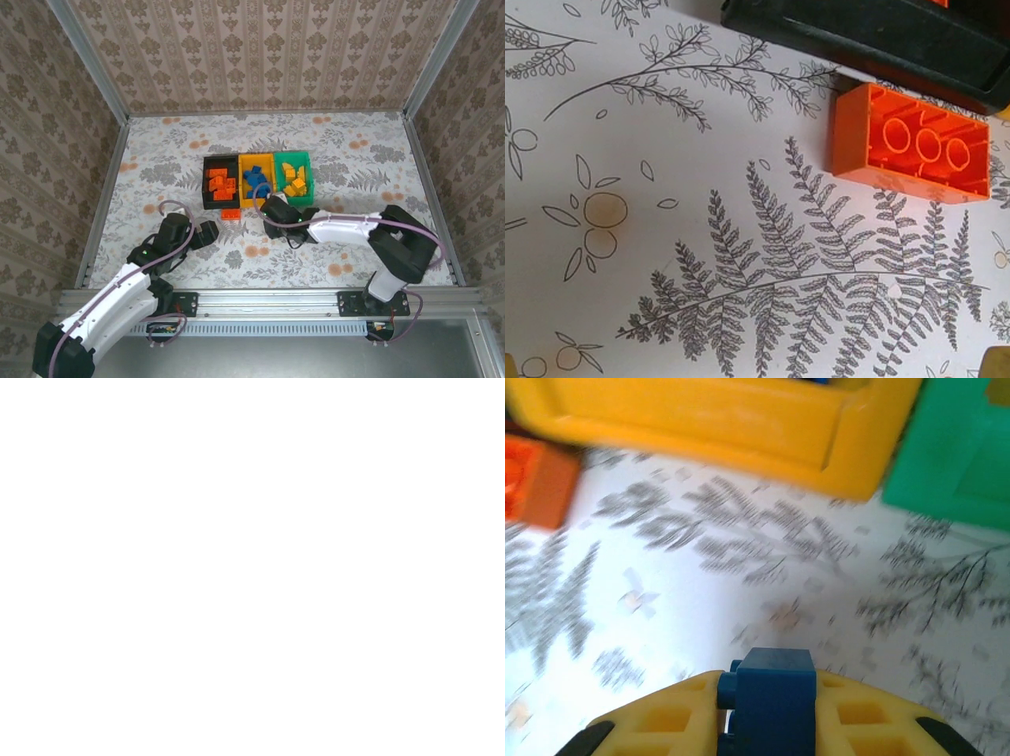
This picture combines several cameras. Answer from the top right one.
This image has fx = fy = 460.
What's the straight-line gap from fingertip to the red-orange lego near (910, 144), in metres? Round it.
It's 0.11m.

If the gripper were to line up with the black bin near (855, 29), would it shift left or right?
Right, I think.

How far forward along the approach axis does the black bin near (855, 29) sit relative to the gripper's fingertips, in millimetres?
85mm from the fingertips.

